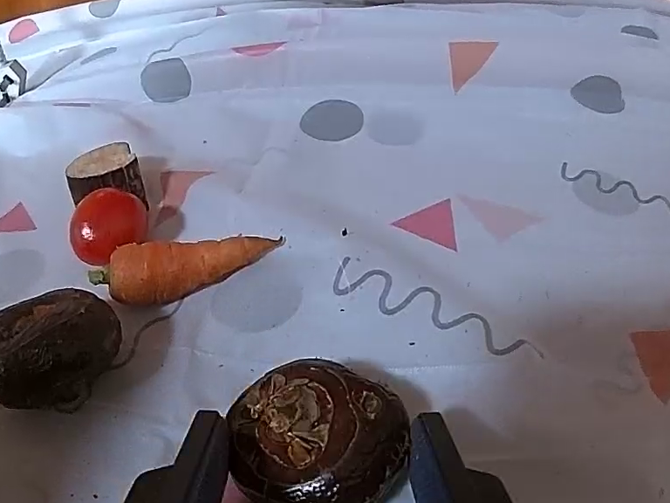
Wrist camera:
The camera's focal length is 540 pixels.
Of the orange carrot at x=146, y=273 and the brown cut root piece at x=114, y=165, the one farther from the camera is the brown cut root piece.
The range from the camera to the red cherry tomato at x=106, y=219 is 7.0 in.
